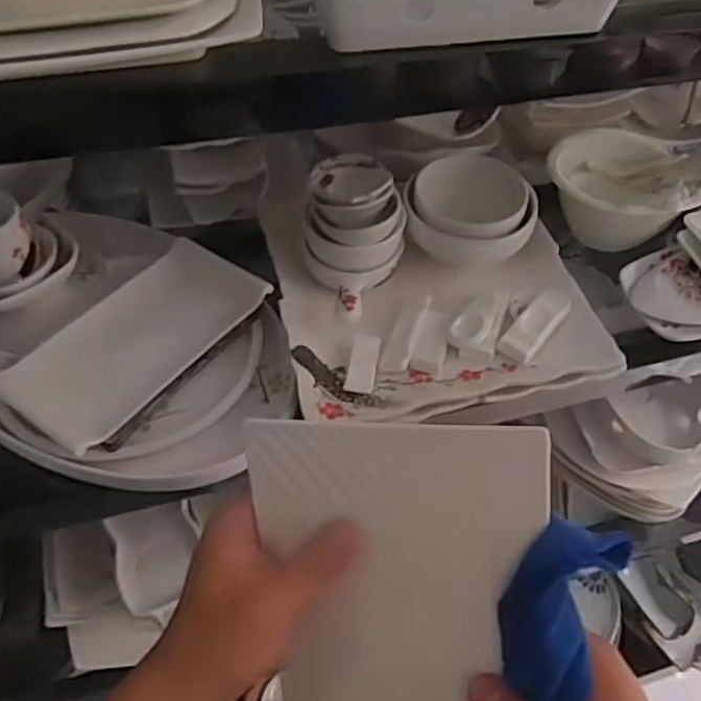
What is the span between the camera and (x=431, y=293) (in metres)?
0.747

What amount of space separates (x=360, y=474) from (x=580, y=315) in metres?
0.423

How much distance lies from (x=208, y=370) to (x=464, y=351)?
0.868 ft

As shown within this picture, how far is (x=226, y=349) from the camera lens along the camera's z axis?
0.727 m

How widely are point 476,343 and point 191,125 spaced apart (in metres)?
0.678

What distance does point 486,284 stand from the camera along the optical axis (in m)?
0.740

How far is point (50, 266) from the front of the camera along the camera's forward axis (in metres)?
0.718

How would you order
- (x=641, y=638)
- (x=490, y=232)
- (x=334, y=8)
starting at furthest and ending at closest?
(x=641, y=638) → (x=490, y=232) → (x=334, y=8)

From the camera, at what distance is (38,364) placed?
704mm

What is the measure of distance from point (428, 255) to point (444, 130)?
0.517ft

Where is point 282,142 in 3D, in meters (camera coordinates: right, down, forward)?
(-0.086, -0.268, 0.876)

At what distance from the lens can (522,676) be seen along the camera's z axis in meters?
0.334

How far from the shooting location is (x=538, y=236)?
0.780 metres

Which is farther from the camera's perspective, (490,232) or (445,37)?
(490,232)

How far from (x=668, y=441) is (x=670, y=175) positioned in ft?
1.165

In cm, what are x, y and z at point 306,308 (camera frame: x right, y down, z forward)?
(-4.5, -4.6, 73.8)

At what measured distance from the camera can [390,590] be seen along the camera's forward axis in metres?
0.390

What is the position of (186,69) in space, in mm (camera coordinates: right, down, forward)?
(-117, -203, 495)

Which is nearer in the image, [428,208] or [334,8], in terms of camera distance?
[334,8]

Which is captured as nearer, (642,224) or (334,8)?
(334,8)

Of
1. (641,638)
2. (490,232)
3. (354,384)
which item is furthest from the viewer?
(641,638)

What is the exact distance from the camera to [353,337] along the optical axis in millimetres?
727

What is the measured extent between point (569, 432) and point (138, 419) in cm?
55.6
